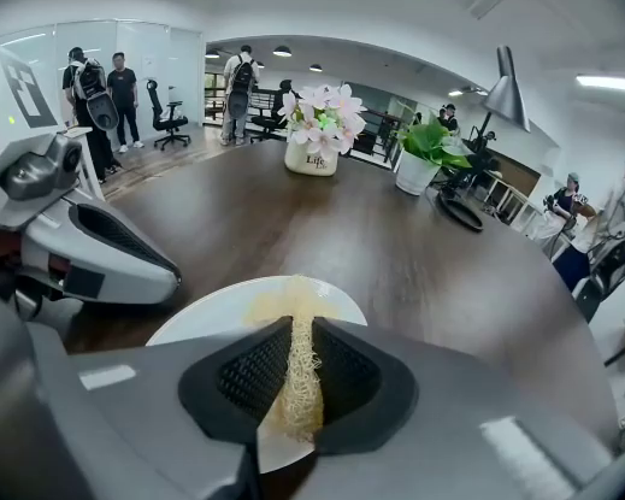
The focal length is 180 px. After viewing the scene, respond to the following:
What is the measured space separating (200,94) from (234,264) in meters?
4.926

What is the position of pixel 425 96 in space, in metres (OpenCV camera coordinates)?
(2.387, -3.084, 2.674)

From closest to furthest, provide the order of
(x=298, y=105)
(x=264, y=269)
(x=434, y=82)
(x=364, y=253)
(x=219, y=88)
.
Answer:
(x=264, y=269)
(x=364, y=253)
(x=298, y=105)
(x=434, y=82)
(x=219, y=88)

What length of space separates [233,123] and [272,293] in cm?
333.6

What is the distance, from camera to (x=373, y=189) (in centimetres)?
39.3

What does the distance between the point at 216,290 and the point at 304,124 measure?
0.305 m

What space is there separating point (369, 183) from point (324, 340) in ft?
1.319

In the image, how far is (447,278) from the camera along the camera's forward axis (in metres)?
0.222

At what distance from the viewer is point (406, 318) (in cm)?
16.9

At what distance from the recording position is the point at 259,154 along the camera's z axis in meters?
0.426

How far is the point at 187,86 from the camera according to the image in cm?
242.9

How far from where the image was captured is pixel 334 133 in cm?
27.3

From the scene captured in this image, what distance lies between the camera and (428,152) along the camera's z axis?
0.344 m

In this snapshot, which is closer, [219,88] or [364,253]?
[364,253]

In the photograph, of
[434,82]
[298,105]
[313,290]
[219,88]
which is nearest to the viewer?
[313,290]

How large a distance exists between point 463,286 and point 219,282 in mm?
304

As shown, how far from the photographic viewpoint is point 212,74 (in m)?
2.736

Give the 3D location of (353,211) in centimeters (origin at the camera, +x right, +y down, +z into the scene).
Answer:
(6.9, -6.4, 30.0)

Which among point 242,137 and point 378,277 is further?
point 242,137

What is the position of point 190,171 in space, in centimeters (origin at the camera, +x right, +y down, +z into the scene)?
(-23.9, -15.0, 29.6)

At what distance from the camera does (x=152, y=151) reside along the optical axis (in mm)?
2014

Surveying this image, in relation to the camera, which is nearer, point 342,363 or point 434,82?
point 342,363

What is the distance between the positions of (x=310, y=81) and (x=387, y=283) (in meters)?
4.603
